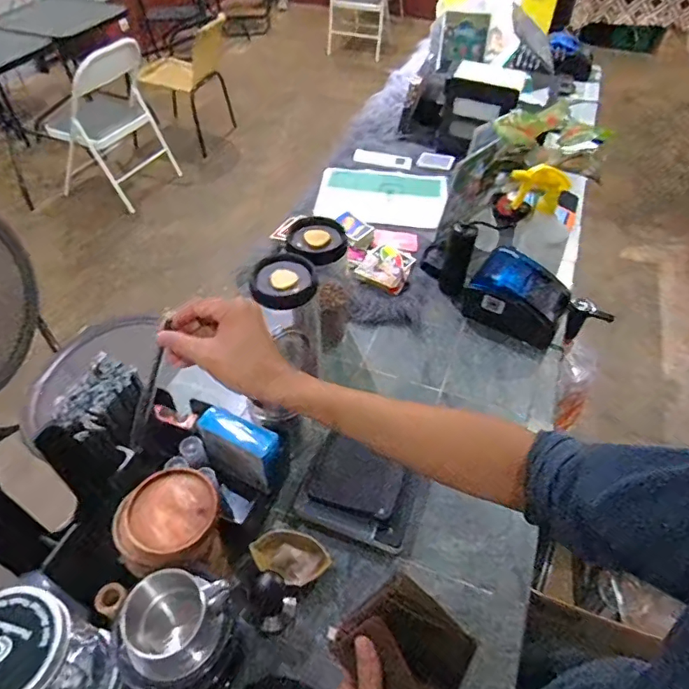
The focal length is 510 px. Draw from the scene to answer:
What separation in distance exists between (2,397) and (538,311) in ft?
4.155

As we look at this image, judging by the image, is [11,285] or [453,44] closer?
[11,285]

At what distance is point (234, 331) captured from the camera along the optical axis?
1.636ft

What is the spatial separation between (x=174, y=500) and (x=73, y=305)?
193.4cm

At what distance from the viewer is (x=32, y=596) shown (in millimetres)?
421

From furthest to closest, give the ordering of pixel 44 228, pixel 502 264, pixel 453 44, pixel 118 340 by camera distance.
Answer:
pixel 44 228 → pixel 453 44 → pixel 118 340 → pixel 502 264

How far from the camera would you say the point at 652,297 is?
2.449m

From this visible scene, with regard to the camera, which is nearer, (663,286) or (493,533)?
(493,533)

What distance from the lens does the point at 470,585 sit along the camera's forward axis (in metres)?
0.668

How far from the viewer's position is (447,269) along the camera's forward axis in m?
1.022

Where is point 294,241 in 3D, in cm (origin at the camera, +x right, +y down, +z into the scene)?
(-7.7, -16.0, 78.5)

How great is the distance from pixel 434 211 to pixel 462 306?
32.7 centimetres

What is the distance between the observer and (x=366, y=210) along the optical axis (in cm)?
125.3

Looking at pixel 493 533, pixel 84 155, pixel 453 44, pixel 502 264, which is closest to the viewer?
pixel 493 533

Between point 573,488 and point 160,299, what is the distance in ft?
6.321

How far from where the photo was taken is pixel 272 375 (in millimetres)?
494

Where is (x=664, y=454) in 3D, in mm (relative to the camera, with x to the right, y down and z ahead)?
(231, 80, 368)

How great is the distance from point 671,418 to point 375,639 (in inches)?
72.79

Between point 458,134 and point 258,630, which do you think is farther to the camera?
point 458,134

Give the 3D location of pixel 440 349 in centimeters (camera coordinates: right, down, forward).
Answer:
(17.8, 1.0, 94.1)

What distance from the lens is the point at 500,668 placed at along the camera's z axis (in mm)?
608

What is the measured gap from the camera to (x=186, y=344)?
0.497m

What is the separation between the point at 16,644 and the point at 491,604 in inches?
20.66
